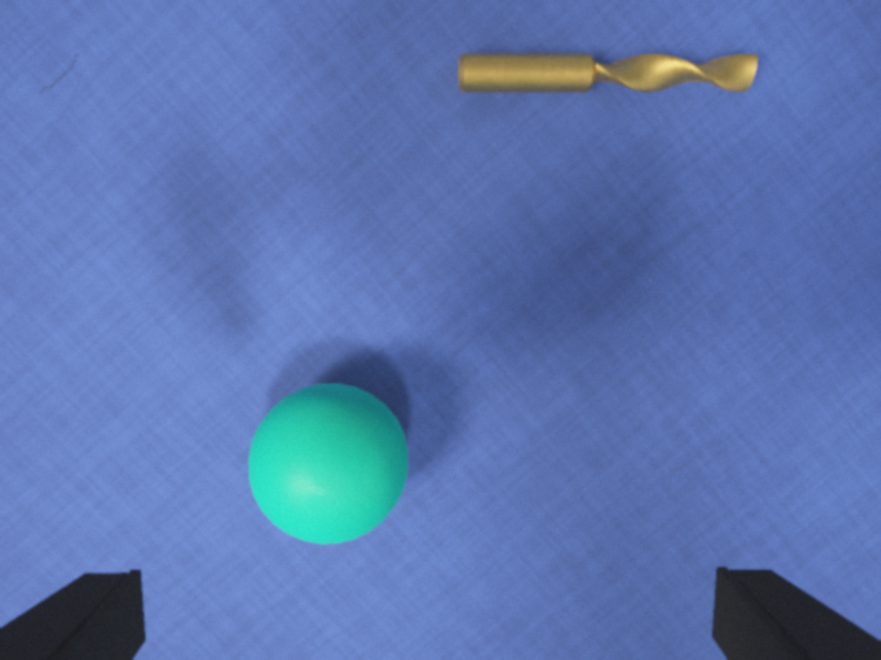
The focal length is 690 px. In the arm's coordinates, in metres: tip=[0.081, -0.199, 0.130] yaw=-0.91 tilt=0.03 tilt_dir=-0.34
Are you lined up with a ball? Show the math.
Ball: at (328, 464)
Going straight down, the gripper lands at: (423, 436)
Error right in the image ≈ -0.022 m
Error up in the image ≈ 0.006 m (measured in the arm's xy plane; from this camera angle, the point appears below the landing spot)
Image right, in the arm's axes = (cos(yaw), sin(yaw)) = (cos(-0.91), sin(-0.91)) = (0.614, -0.790)
Image up, in the arm's axes = (-sin(yaw), cos(yaw)) = (0.790, 0.614)
Move = error right × image right + error up × image up = -0.022 × (0.614, -0.790) + 0.006 × (0.790, 0.614) = (-0.009, 0.021) m
Target = tip + move = (0.081, -0.199) + (-0.009, 0.021) = (0.072, -0.178) m
Length of the move = √((-0.009)² + 0.021²) = 0.023 m
Lined up (within 0.02 m)? 0.023 ≥ 0.02, so no
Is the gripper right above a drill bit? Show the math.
Drill bit: at (587, 72)
Going straight down, the gripper lands at: (423, 436)
Error right in the image ≈ 0.040 m
Error up in the image ≈ 0.098 m
Image right, in the arm's axes = (cos(yaw), sin(yaw)) = (cos(-0.91), sin(-0.91)) = (0.614, -0.790)
Image up, in the arm's axes = (-sin(yaw), cos(yaw)) = (0.790, 0.614)
Move = error right × image right + error up × image up = 0.040 × (0.614, -0.790) + 0.098 × (0.790, 0.614) = (0.102, 0.029) m
Target = tip + move = (0.081, -0.199) + (0.102, 0.029) = (0.183, -0.170) m
Length of the move = √(0.102² + 0.029²) = 0.106 m
Lined up (within 0.02 m)? 0.106 ≥ 0.02, so no
